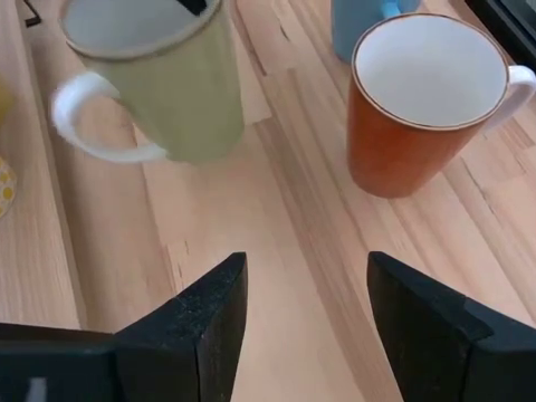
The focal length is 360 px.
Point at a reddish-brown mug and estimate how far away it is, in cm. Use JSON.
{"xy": [438, 88], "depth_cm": 21.9}
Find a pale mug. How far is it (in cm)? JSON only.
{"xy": [154, 50], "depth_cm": 18.8}
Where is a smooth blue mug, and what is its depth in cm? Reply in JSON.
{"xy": [348, 17], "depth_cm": 32.6}
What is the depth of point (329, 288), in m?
0.291
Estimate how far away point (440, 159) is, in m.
0.247
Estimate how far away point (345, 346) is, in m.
0.273
